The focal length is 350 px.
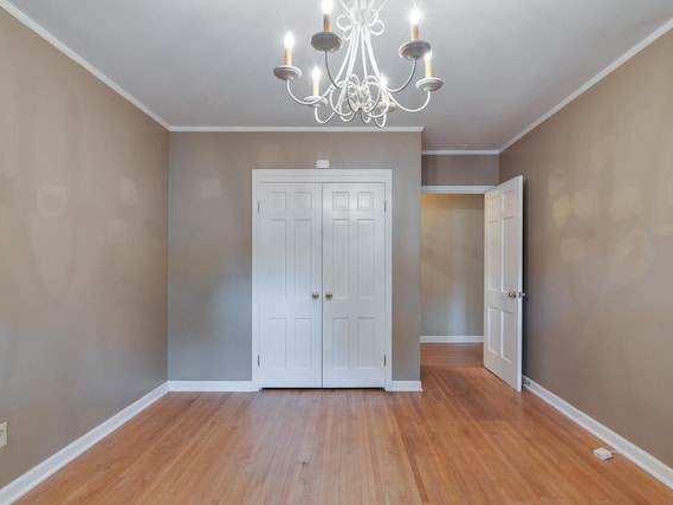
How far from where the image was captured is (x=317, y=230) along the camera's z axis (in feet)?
11.8

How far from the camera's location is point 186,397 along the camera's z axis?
11.4 ft

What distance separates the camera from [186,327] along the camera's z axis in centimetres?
365

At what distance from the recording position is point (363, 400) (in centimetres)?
332

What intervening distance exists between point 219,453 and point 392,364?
1.77 meters

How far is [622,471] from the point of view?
212 cm

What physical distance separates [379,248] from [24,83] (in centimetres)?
282

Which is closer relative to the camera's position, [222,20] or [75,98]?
[222,20]

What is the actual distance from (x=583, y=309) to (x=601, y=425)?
85 centimetres

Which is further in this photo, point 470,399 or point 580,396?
point 470,399

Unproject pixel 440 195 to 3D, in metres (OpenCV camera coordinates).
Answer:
(1.69, -0.92, 5.64)

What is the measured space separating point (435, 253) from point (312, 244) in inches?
111

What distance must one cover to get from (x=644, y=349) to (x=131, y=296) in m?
3.81

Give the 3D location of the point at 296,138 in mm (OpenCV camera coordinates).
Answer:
(-407, -1168, 3648)

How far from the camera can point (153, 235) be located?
342 centimetres

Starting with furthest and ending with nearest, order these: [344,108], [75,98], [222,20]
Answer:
[344,108] > [75,98] > [222,20]

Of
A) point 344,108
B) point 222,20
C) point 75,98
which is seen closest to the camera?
point 222,20

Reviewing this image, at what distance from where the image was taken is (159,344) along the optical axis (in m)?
3.51

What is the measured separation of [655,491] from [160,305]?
3961 millimetres

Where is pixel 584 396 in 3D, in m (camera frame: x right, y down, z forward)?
(1.97, 1.14, 2.71)

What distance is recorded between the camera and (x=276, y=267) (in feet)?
11.9

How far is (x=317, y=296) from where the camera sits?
3592mm

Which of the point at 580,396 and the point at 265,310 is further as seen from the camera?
the point at 265,310
